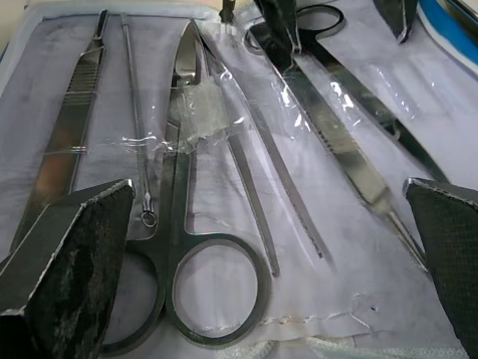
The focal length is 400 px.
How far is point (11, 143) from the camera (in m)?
0.113
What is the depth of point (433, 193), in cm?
9.3
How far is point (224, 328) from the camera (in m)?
0.083
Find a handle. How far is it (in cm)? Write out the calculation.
Pixel: (195, 243)
Endpoints: (214, 346), (222, 233)
Size in the image = √((222 − 214)² + (346 − 233)²) = 113 px
Actual size ≈ 2.6 cm
Distance = focal length × actual size ÷ size in the image = 400 × 2.6 ÷ 113 = 9.2 cm
